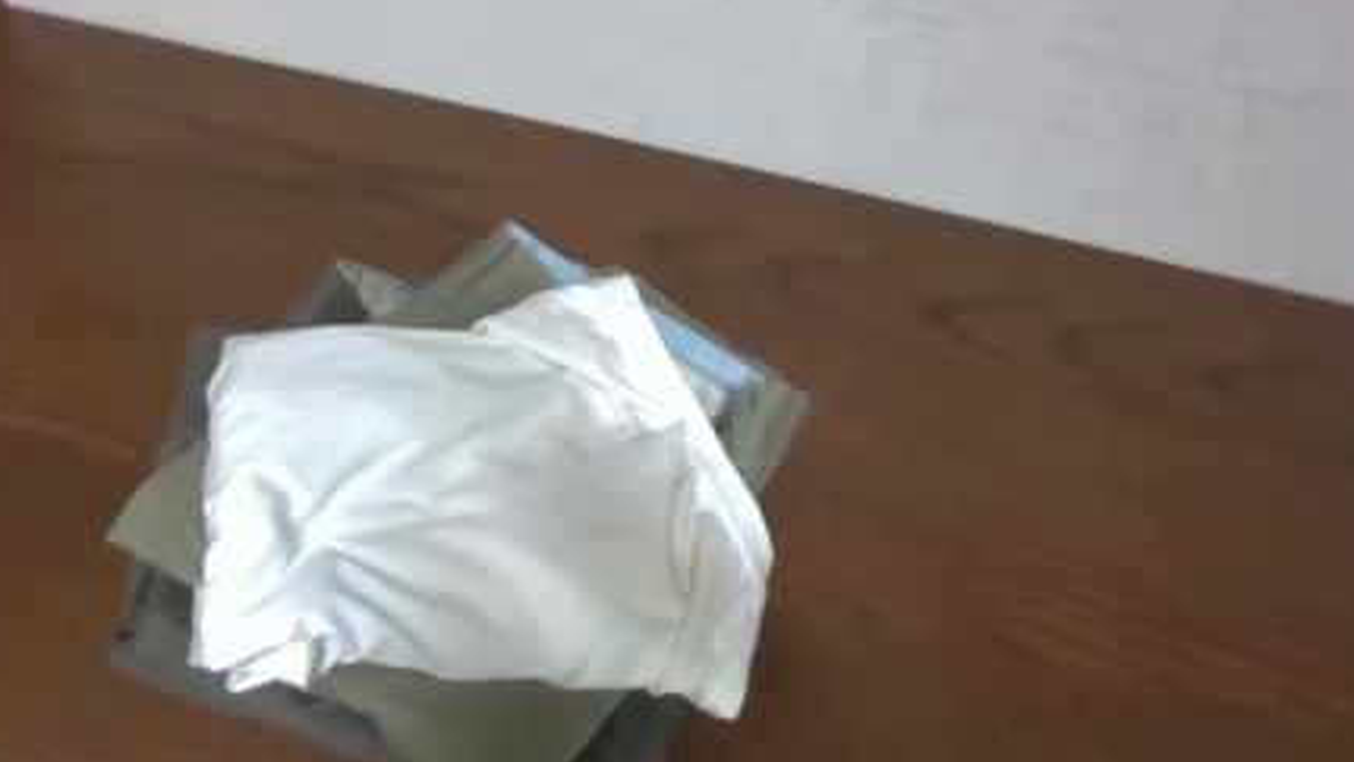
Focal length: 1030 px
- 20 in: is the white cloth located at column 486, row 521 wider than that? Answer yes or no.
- No
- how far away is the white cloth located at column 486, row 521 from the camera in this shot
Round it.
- About 18 in
